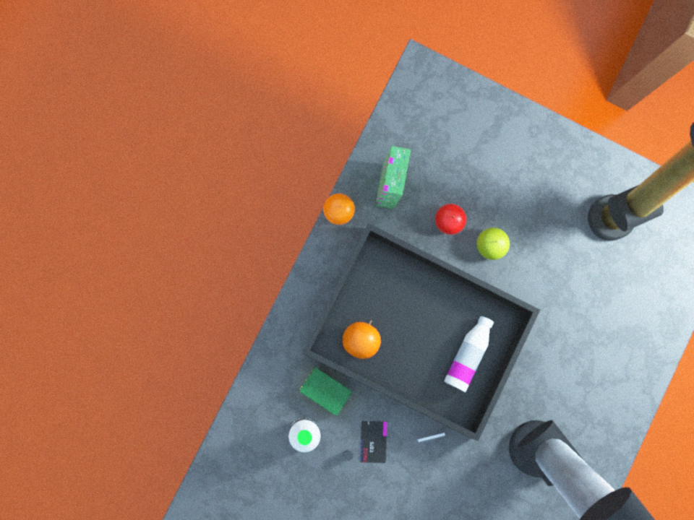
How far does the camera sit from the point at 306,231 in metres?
2.79

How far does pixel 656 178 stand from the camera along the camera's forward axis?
1766 mm

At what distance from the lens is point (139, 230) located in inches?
108.80

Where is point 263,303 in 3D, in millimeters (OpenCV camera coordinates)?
(-234, 123, 2760)

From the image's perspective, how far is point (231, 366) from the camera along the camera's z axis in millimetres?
2737

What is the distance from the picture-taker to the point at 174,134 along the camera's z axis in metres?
2.80

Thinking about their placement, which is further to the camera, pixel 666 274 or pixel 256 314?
pixel 256 314

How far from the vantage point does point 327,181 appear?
9.209 ft

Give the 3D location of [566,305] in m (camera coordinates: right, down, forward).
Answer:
(0.472, 0.099, 2.114)

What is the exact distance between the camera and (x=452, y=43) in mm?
2870

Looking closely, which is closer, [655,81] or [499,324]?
[499,324]

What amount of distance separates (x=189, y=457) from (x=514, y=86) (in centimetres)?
140.6

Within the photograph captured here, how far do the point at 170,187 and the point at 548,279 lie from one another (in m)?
1.17

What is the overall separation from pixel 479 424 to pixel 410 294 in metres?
0.31

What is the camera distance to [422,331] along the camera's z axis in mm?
2089

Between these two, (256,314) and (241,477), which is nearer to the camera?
(241,477)

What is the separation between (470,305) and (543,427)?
30.7 cm
